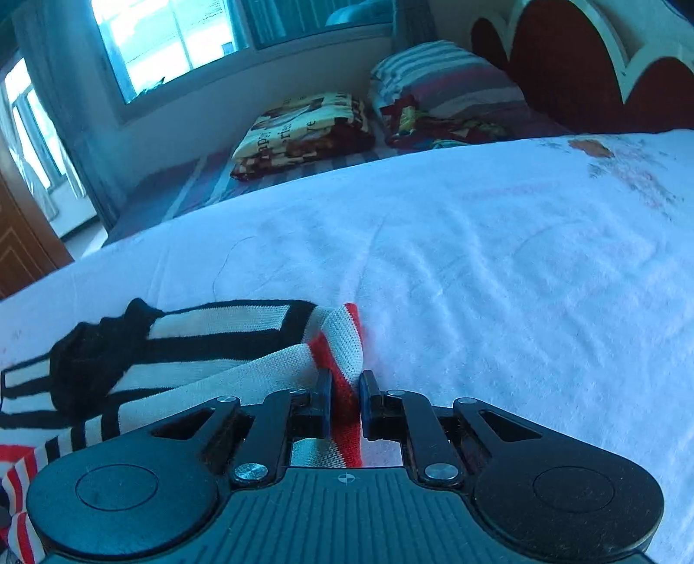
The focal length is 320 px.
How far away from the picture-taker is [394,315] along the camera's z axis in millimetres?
191

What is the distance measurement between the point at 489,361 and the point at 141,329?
0.240 m

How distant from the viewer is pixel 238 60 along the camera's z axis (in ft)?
4.112

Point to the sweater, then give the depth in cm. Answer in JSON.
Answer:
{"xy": [342, 342], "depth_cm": 14.0}

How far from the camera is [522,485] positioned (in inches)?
1.85

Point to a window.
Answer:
(173, 39)

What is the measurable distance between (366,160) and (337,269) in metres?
0.848

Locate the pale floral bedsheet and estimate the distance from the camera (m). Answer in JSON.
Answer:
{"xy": [477, 269], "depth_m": 0.199}

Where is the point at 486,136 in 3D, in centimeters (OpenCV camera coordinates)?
(46.8, -54.0, 89.8)

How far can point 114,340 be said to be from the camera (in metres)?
0.214

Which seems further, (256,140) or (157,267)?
(256,140)

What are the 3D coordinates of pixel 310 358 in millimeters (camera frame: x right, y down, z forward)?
(-15, 26, 145)

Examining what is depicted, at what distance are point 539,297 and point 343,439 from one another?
5.61 inches

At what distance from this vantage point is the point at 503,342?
160 mm

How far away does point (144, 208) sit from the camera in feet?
3.995

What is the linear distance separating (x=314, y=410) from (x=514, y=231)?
0.202m

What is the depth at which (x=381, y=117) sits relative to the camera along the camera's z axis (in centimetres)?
107.3

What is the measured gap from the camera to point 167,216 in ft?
3.501

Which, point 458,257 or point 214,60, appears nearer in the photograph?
point 458,257
